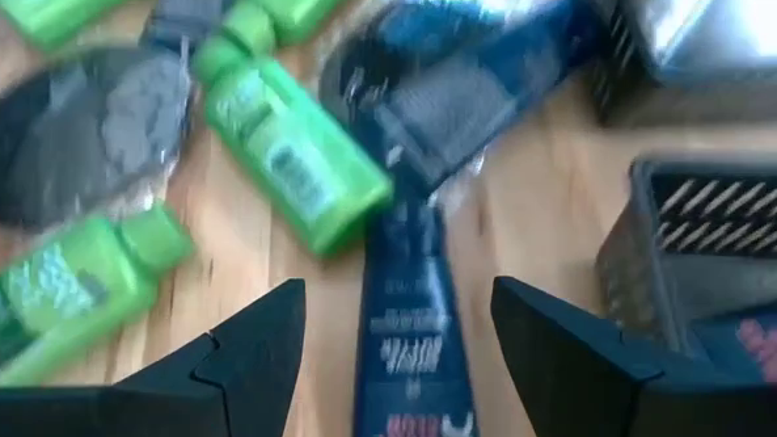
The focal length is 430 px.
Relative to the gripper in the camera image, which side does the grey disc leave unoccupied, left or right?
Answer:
right
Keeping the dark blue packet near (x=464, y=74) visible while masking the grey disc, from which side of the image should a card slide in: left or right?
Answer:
left
